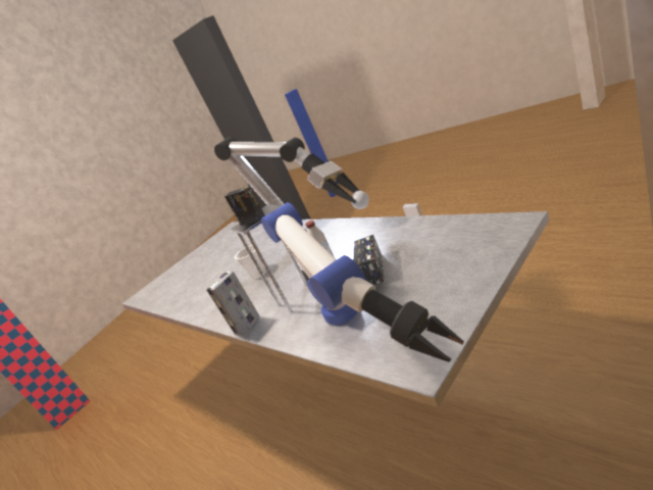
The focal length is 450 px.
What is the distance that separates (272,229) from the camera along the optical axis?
115.2 centimetres

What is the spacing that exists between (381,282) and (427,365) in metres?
0.38

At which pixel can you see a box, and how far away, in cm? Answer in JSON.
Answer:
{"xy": [233, 303], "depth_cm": 130.1}

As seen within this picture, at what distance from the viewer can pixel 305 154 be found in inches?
61.10

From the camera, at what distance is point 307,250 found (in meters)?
0.97

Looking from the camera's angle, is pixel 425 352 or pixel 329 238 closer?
pixel 425 352

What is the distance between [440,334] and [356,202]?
74.4cm

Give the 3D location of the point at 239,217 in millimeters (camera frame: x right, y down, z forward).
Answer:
(-242, -75, 1241)

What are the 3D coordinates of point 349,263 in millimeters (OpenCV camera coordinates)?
(44, 36, 867)

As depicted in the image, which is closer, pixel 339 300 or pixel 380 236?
pixel 339 300

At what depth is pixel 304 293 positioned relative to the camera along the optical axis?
139.1cm

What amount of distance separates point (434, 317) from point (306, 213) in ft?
6.84

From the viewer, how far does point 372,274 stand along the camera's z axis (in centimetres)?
125.6

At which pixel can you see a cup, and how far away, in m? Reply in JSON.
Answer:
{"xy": [248, 262], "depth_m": 1.587}

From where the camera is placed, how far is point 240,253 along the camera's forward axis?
5.396 feet

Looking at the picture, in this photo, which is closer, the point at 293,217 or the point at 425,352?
the point at 425,352

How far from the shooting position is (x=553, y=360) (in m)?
1.58

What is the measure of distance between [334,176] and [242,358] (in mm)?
1275

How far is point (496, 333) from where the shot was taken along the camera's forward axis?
1.80 meters
